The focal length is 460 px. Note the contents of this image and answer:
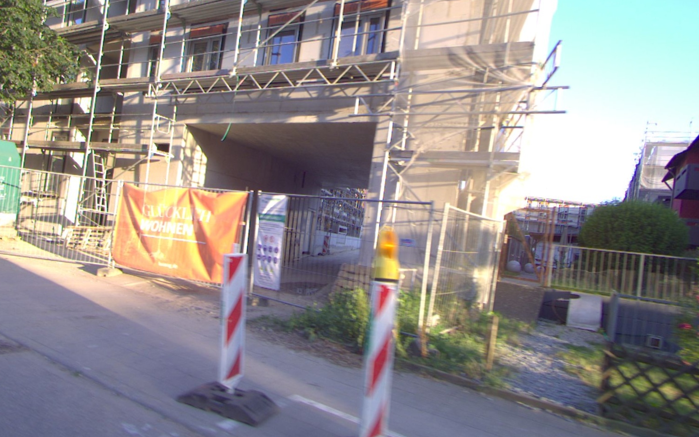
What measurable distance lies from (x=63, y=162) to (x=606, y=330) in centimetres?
1881

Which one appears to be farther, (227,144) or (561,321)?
(227,144)

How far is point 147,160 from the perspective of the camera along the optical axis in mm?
14951

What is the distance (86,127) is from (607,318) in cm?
1817

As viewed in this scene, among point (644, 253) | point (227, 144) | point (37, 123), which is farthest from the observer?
point (37, 123)

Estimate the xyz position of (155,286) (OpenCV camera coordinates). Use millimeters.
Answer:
(-4007, 1344, 9133)

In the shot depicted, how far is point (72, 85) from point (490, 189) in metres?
14.6

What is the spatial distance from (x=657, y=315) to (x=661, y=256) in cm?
256

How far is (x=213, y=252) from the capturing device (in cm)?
838

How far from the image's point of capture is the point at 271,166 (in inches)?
713

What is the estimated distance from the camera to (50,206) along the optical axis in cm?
1748

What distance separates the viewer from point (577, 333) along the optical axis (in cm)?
934

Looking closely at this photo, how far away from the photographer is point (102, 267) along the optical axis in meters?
10.5

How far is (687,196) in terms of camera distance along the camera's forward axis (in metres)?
26.9

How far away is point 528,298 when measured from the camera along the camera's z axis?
1041 centimetres

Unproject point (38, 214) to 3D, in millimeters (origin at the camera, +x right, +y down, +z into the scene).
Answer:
(-12574, -175, 17739)

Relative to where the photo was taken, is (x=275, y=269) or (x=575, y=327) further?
(x=575, y=327)

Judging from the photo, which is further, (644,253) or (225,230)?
(644,253)

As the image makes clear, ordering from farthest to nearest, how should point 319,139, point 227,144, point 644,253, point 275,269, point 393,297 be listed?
point 227,144
point 319,139
point 644,253
point 275,269
point 393,297

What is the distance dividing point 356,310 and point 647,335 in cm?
719

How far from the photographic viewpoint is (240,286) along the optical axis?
387 centimetres

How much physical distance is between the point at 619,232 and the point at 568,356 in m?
6.29

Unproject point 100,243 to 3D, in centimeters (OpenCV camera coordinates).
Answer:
(-936, 89, 1660)
